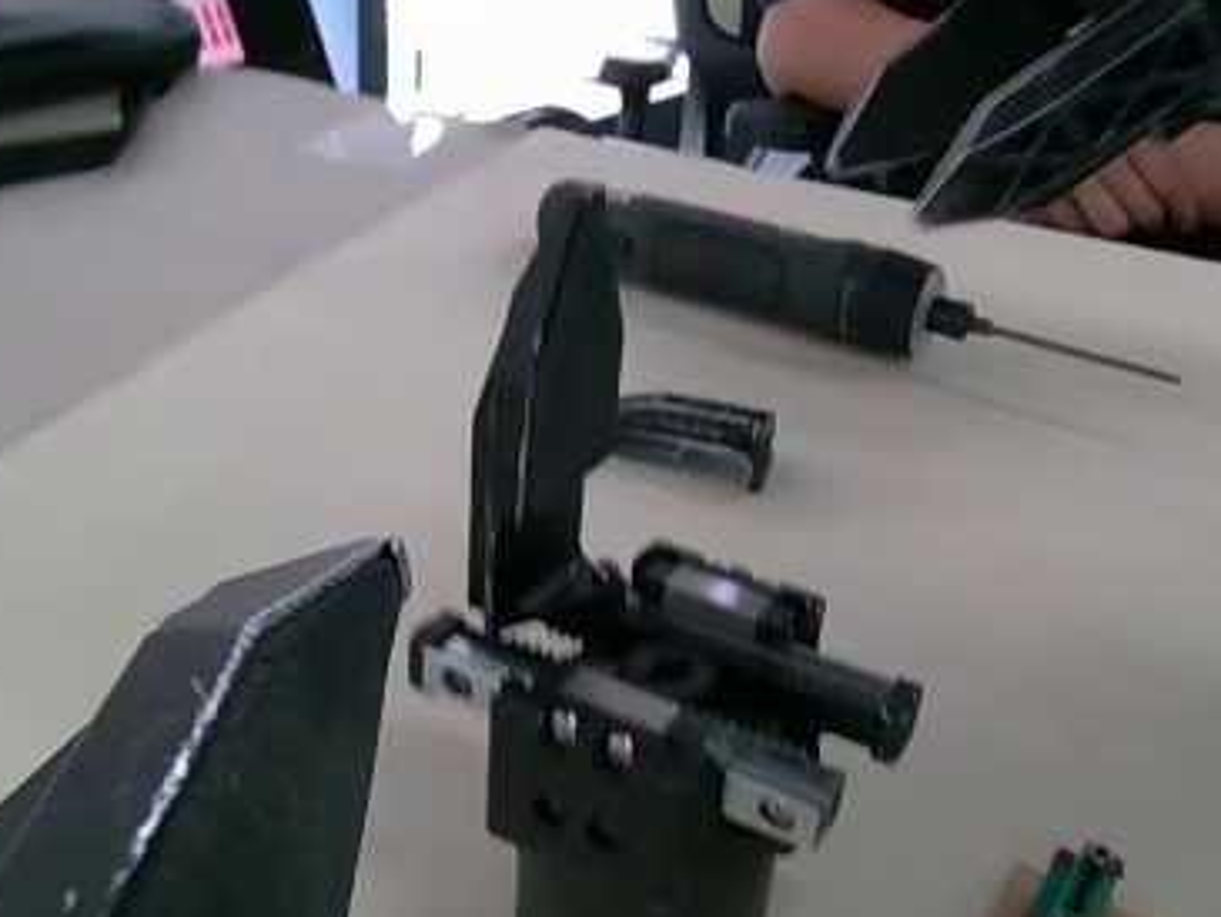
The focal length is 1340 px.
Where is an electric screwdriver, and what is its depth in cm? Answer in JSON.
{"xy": [774, 279], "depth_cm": 51.8}
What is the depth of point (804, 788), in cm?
20.8
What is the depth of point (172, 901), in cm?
6.5
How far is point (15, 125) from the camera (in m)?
0.595
